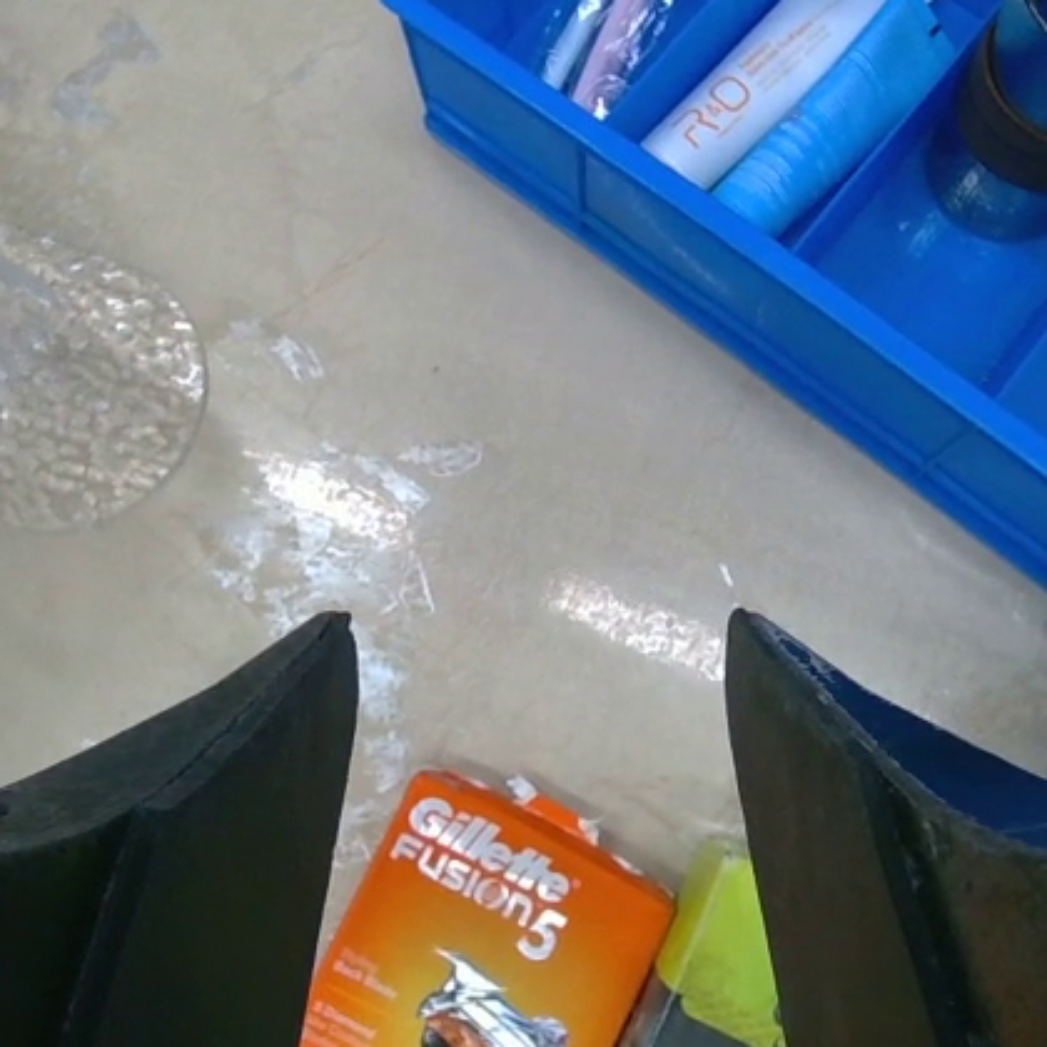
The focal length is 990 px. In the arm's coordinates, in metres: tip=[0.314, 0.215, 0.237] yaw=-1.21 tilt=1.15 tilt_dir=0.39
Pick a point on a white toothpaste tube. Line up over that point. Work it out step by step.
White toothpaste tube: at (803, 38)
Going straight down, the gripper lands at: (582, 724)
Gap right in the picture: about 0.091 m
Gap up in the picture: about 0.263 m
Picture right, in the arm's axes = (cos(yaw), sin(yaw)) = (cos(-1.21), sin(-1.21)) = (0.353, -0.936)
Picture up, in the arm's axes = (-sin(yaw), cos(yaw)) = (0.936, 0.353)
Move = gap right * picture right + gap up * picture up = 0.091 * (0.353, -0.936) + 0.263 * (0.936, 0.353) = (0.278, 0.008) m
Goal = tip + move = (0.314, 0.215) + (0.278, 0.008) = (0.592, 0.223) m
Length of the move = sqrt(0.278^2 + 0.008^2) = 0.278 m
Lined up before the move (within 0.02 m)? 0.278 >= 0.02, so no
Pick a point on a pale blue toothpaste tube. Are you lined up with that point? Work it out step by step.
Pale blue toothpaste tube: at (903, 53)
Going straight down, the gripper lands at: (582, 724)
Gap right in the picture: about 0.130 m
Gap up in the picture: about 0.258 m
Picture right, in the arm's axes = (cos(yaw), sin(yaw)) = (cos(-1.21), sin(-1.21)) = (0.353, -0.936)
Picture up, in the arm's axes = (-sin(yaw), cos(yaw)) = (0.936, 0.353)
Move = gap right * picture right + gap up * picture up = 0.130 * (0.353, -0.936) + 0.258 * (0.936, 0.353) = (0.287, -0.031) m
Goal = tip + move = (0.314, 0.215) + (0.287, -0.031) = (0.601, 0.184) m
Length of the move = sqrt(0.287^2 + (-0.031)^2) = 0.289 m
Lined up (within 0.02 m)? 0.289 >= 0.02, so no
